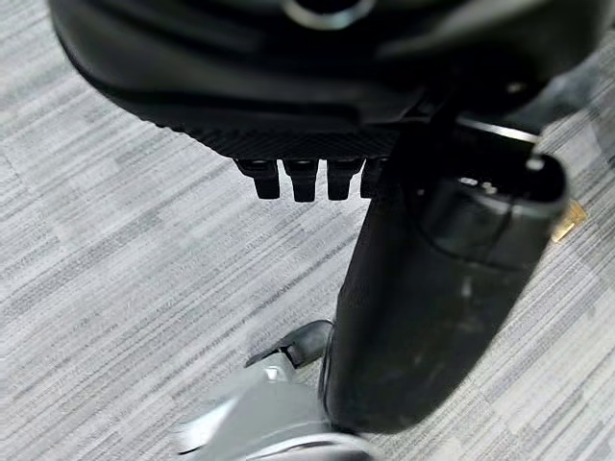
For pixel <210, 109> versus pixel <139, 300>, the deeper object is pixel <139, 300>.
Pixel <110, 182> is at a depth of 61.3 cm.
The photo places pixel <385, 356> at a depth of 7.4 cm.
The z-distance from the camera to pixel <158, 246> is 60.2 cm.
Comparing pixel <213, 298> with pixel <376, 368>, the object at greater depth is pixel <213, 298>.
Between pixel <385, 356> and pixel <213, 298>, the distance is 58.1 cm.
